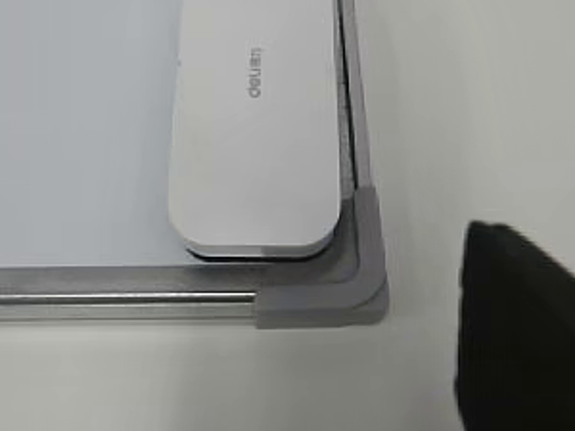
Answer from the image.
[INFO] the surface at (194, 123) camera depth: 33.6cm
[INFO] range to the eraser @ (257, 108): 34.0cm
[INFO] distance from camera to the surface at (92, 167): 36.1cm
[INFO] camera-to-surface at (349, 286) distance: 33.1cm
